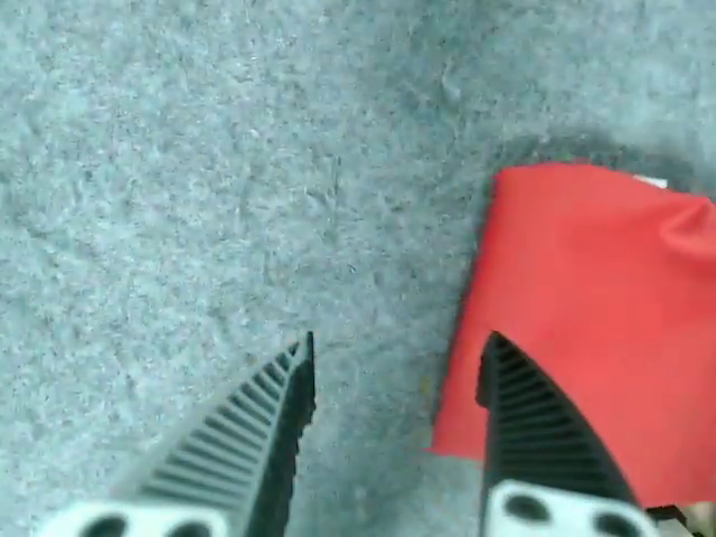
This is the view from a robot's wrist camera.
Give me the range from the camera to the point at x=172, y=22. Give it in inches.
7.7 inches
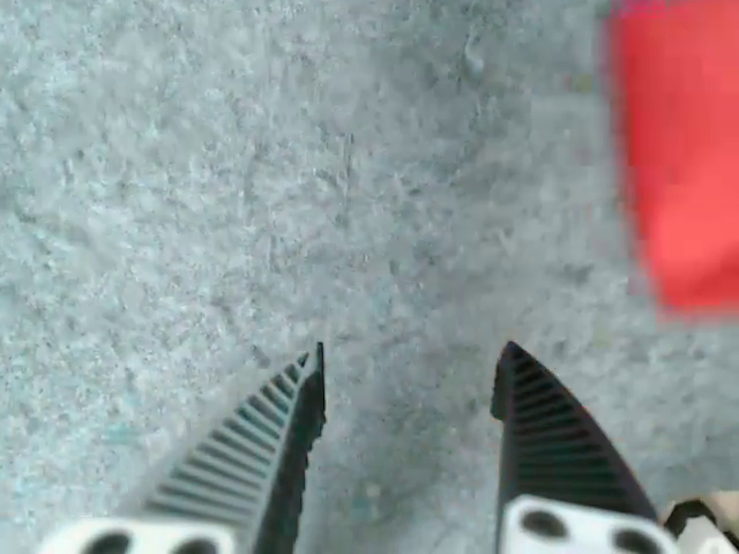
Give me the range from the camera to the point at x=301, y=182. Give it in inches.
8.0 inches
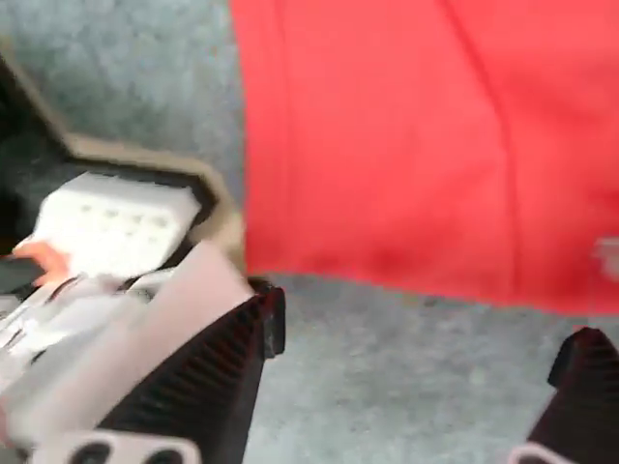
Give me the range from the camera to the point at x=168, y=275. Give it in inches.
7.0 inches
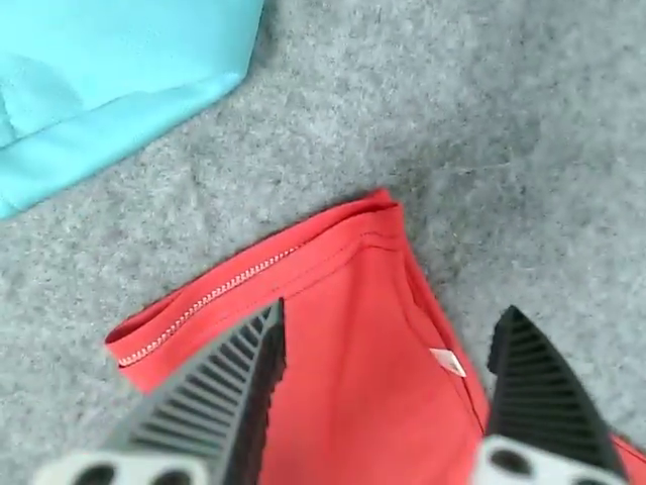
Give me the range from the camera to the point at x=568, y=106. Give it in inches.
7.3 inches
